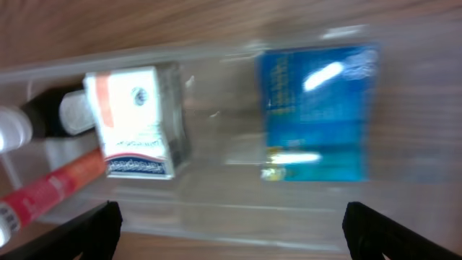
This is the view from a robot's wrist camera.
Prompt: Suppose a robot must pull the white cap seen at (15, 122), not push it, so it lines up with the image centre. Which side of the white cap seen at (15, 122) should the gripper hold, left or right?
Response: right

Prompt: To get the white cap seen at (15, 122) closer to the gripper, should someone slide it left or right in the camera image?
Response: right

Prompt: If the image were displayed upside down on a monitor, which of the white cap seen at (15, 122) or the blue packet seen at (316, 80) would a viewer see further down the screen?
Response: the blue packet

